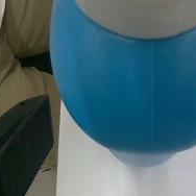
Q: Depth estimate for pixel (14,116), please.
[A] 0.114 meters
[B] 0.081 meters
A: B
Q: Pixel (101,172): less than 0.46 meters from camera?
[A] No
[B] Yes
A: B
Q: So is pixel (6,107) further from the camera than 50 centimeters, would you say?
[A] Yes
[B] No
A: B
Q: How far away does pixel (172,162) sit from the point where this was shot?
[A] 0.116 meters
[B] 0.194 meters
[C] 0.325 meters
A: B
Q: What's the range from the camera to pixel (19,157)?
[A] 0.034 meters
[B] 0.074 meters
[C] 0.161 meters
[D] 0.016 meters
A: B
